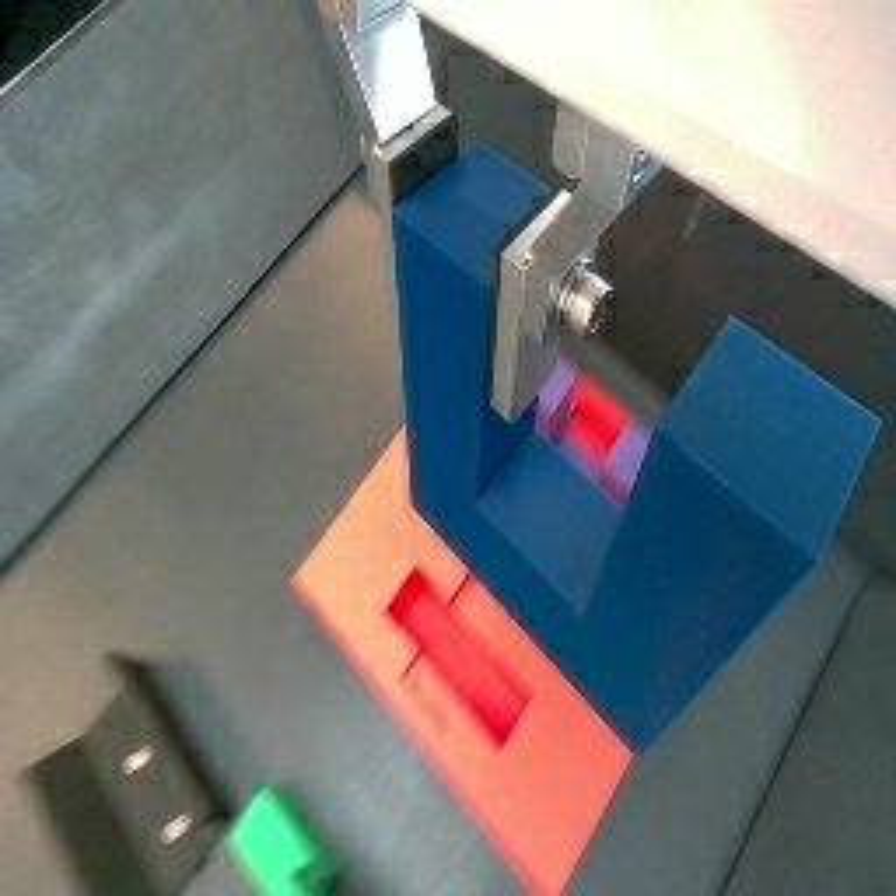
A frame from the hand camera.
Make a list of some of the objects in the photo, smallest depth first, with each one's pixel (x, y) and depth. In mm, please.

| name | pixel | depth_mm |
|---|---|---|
| red rectangular base plate | [512, 740] | 348 |
| green plastic block | [274, 845] | 348 |
| black metal bracket | [134, 810] | 398 |

